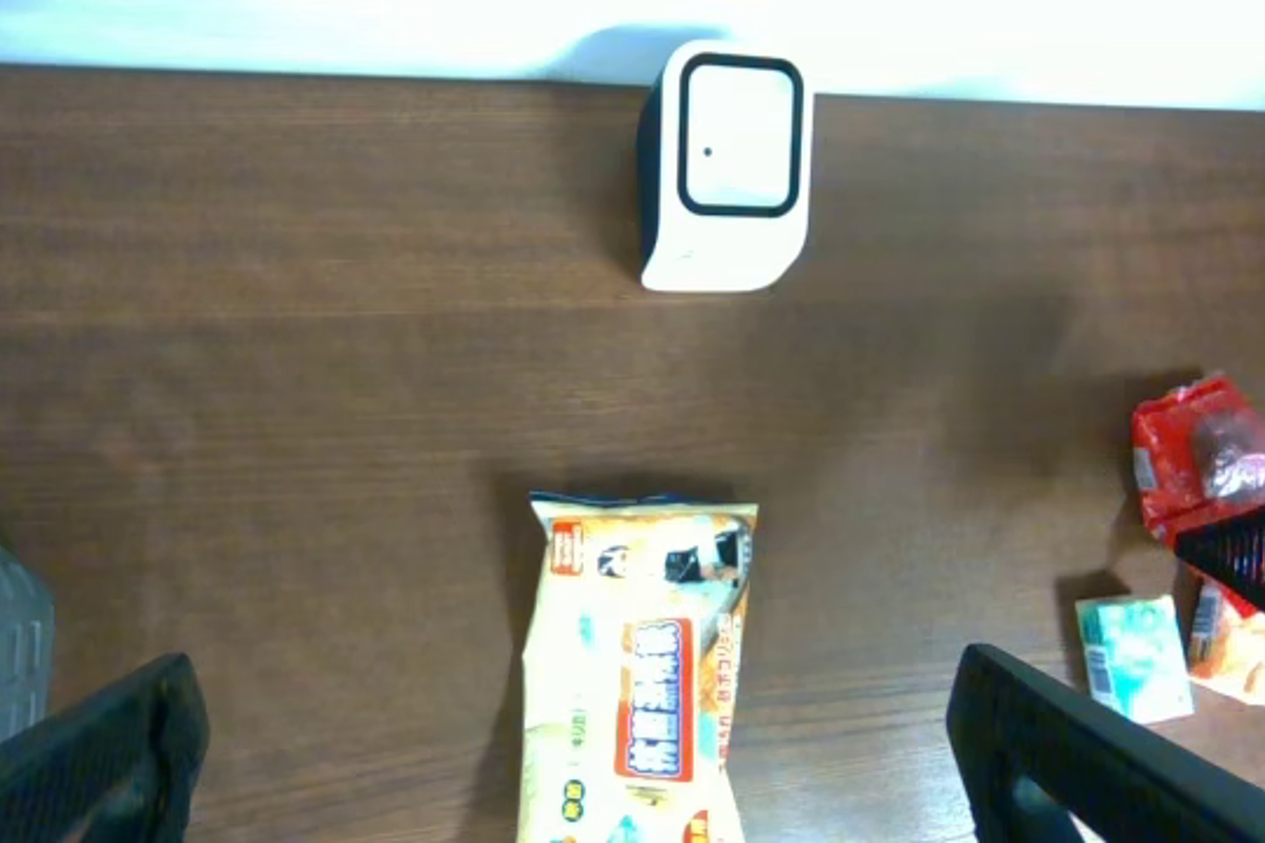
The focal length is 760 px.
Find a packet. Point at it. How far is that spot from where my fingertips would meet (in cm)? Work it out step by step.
Where the fingertips would meet: pixel (578, 693), depth ≈ 9.5 cm
Packet: pixel (640, 607), depth ≈ 41.8 cm
Forward = object depth − fingertip depth = 41.8 − 9.5 = 32.3 cm
Right of the fingertips ≈ 3.1 cm
Down from the fingertips ≈ 6.7 cm
Total distance = √(forward² + right² + down²) = √(32.3² + 3.1² + 6.7²) = 33.1 cm
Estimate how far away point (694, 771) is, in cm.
39.9
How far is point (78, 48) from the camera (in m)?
0.42
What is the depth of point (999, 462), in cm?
51.4
